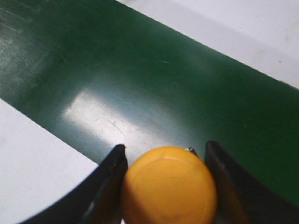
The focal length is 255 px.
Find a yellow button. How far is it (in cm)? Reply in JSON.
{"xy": [170, 185], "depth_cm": 9.1}
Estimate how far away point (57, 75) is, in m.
0.252
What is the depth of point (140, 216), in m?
0.090
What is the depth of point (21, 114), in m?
0.317
